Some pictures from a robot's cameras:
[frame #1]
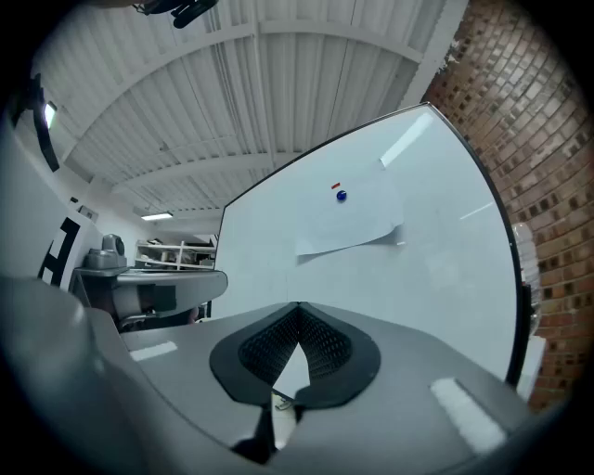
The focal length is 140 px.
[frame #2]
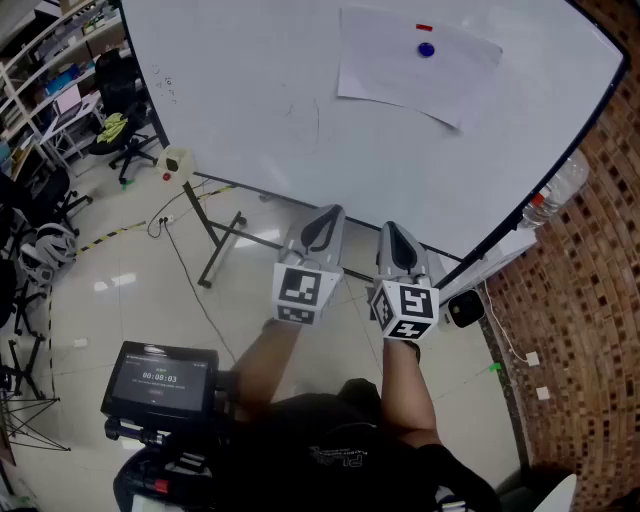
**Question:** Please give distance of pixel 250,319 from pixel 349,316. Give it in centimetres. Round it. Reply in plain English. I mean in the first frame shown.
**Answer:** Around 6 cm.

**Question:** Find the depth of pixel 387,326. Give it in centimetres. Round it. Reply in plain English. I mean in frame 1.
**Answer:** 6 cm.

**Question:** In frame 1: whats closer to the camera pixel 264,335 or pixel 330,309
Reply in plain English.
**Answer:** Pixel 264,335, by the look of it.

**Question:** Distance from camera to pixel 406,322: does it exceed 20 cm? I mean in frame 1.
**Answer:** Yep.

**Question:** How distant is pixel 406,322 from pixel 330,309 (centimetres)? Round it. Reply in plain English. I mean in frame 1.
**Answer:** I'd say 30 cm.

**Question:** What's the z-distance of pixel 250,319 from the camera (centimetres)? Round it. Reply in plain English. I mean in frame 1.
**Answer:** I'd estimate 7 cm.

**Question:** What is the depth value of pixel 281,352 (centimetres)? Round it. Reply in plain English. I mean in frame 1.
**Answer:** Its depth is about 8 cm.

